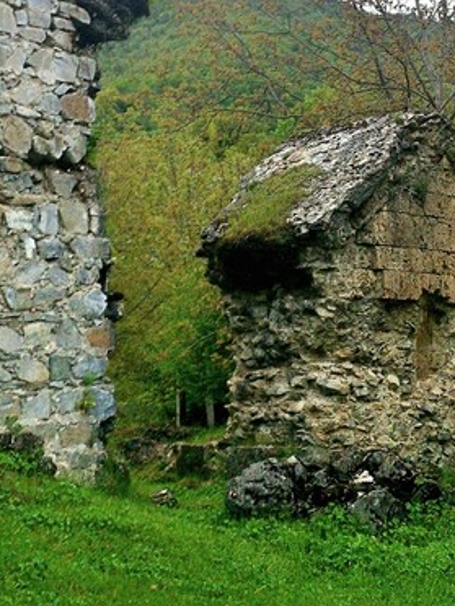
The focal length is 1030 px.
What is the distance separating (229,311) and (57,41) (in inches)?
167

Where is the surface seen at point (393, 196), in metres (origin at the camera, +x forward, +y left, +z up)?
(11.61, -1.89, 1.21)

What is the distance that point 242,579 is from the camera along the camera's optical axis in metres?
6.98

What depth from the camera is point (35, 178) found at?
29.7ft

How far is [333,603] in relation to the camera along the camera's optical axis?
22.3 feet

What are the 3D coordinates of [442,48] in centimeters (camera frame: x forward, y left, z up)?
(2232, -475, 563)

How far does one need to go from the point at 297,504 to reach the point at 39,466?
7.39ft

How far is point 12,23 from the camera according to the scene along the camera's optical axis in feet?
29.1

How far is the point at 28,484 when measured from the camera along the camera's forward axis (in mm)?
7547

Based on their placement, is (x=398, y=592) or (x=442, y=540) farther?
(x=442, y=540)

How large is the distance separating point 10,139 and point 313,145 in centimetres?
532

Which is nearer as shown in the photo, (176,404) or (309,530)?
(309,530)

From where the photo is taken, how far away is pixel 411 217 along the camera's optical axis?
1176cm

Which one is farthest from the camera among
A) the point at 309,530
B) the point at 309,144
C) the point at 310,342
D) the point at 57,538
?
the point at 309,144

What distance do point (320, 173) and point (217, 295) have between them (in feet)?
25.0

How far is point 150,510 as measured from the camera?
863 centimetres

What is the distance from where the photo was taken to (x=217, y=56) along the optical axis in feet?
82.2

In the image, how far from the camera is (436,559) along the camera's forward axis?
26.3 ft

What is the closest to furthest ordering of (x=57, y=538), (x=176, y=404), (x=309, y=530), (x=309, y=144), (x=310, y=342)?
(x=57, y=538) → (x=309, y=530) → (x=310, y=342) → (x=309, y=144) → (x=176, y=404)

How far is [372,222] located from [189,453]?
3716 millimetres

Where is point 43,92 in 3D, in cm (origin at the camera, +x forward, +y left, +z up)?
(905, 162, 186)

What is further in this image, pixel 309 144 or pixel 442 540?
pixel 309 144

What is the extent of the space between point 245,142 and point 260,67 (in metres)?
4.85
